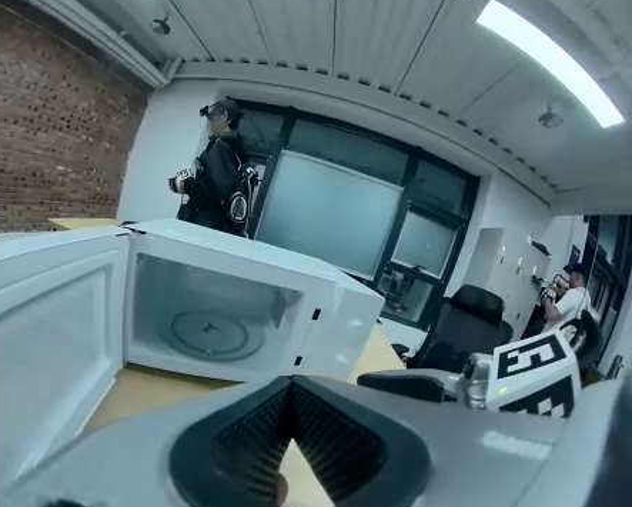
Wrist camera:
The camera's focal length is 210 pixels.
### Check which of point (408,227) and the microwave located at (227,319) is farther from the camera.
It's point (408,227).

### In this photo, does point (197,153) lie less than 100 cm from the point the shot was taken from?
No.

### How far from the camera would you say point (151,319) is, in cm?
Looks like 35.1 cm.

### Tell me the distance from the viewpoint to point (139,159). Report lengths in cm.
Estimated at 223.8 cm.

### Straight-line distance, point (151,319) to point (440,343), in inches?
Looks like 59.3 in.

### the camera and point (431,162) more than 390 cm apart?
No.

